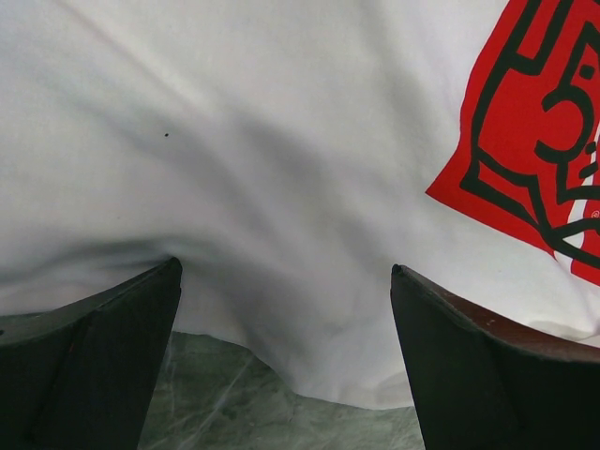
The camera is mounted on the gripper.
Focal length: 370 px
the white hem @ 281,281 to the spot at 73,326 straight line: 0.097 m
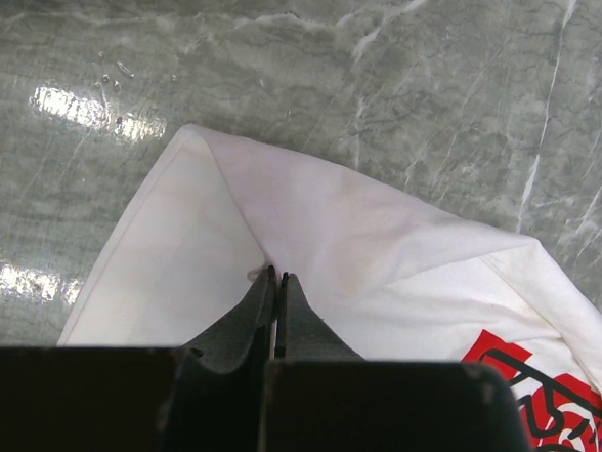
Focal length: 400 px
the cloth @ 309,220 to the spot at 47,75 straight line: 0.138 m
